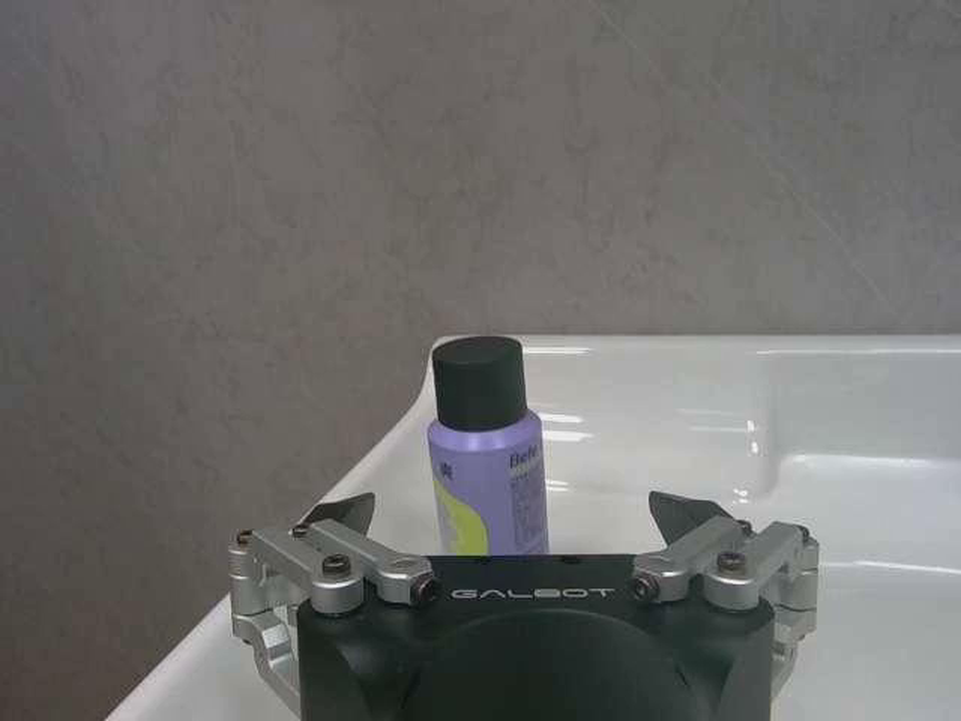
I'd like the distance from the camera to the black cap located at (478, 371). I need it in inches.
8.0 inches
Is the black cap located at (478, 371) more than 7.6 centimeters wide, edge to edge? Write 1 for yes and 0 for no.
0
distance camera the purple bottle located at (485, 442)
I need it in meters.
0.208 meters
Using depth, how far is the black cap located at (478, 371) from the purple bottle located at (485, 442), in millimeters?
25 millimeters
